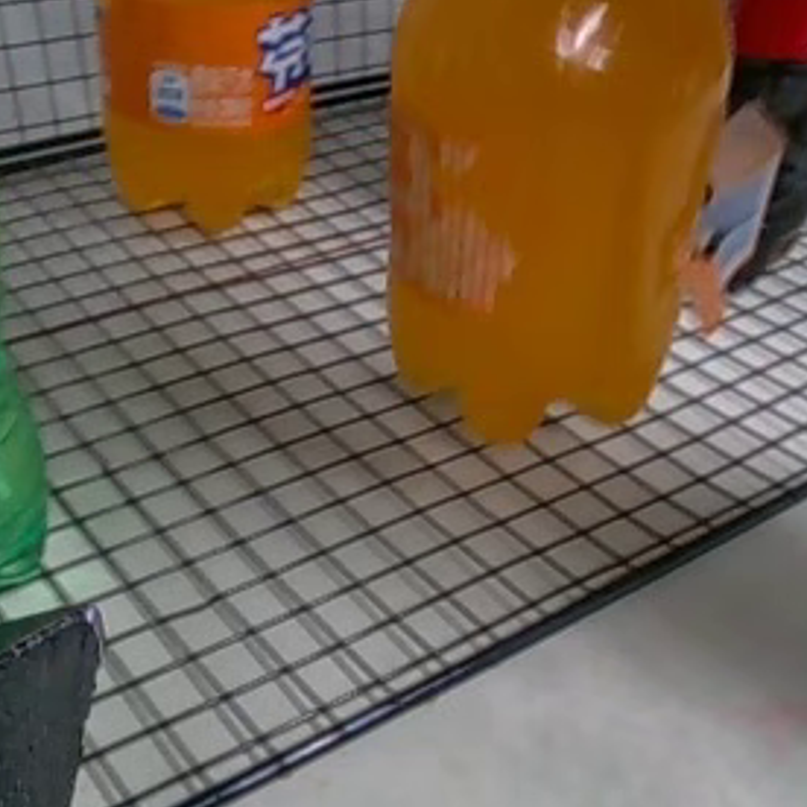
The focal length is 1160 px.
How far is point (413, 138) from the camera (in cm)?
23.1
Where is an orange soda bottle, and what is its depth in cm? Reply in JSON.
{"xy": [557, 74], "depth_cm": 20.6}
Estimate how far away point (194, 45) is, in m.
0.302
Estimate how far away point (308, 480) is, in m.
0.257
